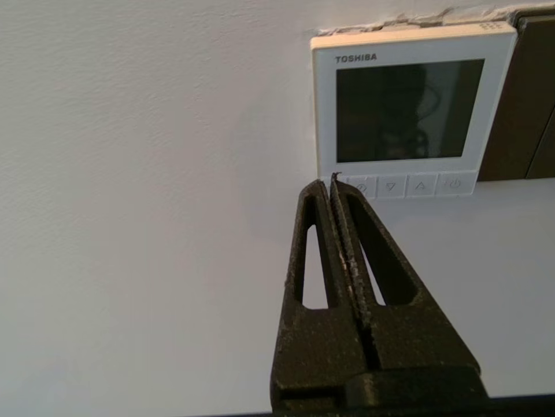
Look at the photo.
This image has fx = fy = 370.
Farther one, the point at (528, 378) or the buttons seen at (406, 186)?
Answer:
point at (528, 378)
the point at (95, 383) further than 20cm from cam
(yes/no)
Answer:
Yes.
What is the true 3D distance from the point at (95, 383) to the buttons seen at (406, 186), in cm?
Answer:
35
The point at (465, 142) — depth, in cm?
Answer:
19
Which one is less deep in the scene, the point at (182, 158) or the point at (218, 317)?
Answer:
point at (182, 158)
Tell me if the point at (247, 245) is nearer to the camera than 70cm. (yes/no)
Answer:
Yes.
